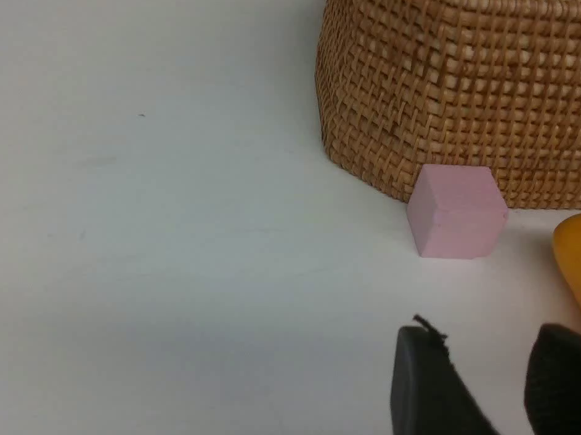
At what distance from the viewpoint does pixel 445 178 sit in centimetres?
28.1

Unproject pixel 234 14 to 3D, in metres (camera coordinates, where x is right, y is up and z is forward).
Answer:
(-0.046, 0.165, 0.454)

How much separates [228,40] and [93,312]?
258 millimetres

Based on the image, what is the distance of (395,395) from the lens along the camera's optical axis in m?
0.112

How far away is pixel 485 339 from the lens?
25.7 cm

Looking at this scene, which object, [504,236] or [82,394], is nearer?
[82,394]

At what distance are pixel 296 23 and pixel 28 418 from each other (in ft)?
1.183

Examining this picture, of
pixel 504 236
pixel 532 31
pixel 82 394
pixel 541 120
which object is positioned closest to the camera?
pixel 82 394

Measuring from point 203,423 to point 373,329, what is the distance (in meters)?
0.086

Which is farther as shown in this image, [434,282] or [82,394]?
[434,282]

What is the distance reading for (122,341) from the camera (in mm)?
230

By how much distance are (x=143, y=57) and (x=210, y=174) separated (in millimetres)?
132

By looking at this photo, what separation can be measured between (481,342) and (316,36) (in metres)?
0.284

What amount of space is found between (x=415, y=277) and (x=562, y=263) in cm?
6.7

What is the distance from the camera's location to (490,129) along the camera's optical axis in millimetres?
280

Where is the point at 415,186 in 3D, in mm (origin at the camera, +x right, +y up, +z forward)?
(66, 17, 298)

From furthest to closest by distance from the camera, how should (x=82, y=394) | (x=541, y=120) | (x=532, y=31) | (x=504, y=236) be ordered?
(x=504, y=236) → (x=541, y=120) → (x=532, y=31) → (x=82, y=394)

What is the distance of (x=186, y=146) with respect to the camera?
327mm

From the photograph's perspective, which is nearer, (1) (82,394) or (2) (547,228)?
(1) (82,394)

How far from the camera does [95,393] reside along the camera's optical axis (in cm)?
21.2

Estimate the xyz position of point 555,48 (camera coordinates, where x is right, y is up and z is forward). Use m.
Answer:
(0.116, 0.074, 0.252)

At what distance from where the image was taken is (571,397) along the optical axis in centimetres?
10.4

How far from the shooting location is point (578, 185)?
1.025 ft
